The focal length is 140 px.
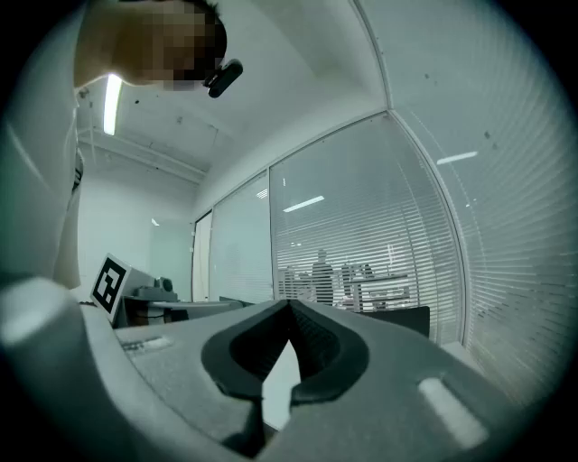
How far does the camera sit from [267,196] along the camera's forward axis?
1.310 m

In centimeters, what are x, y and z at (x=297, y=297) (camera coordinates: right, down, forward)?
(5.2, 47.6, 91.1)

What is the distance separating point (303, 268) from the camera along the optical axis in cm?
93.5

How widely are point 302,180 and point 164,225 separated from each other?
2.720 meters

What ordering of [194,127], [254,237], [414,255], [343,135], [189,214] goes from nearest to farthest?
[414,255], [343,135], [254,237], [194,127], [189,214]

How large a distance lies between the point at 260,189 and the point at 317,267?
101.2 cm

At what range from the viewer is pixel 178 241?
2230mm

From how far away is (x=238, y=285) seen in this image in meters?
1.290

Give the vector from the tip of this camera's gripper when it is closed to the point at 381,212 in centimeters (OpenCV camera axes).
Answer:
(55.1, -16.1, 61.4)

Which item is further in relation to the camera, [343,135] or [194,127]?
[194,127]

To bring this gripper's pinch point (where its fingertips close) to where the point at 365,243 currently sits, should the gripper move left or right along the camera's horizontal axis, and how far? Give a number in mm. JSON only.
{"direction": "right", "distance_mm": 451}

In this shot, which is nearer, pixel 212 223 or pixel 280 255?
pixel 280 255

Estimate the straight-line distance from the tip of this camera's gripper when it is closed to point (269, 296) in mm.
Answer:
1066

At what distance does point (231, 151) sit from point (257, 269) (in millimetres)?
2158

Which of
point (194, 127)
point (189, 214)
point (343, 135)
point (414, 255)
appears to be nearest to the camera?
point (414, 255)

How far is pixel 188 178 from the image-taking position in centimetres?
249.3

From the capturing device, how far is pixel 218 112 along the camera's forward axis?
5.425ft

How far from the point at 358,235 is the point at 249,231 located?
3.322 ft

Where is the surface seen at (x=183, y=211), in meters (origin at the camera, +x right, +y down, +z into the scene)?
(-2.245, -0.400, 2.437)

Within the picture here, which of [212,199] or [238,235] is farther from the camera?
[212,199]

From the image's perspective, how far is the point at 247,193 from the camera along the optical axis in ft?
5.069

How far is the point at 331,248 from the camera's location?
2.811 ft

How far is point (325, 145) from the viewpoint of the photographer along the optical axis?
1.044 m

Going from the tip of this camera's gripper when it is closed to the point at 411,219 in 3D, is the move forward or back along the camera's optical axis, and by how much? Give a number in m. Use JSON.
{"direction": "forward", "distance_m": 0.504}

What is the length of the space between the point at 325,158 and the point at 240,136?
1.935 m

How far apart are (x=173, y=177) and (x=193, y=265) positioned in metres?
1.989

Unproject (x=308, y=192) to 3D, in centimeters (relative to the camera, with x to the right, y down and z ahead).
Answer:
(14.4, -30.0, 104.9)
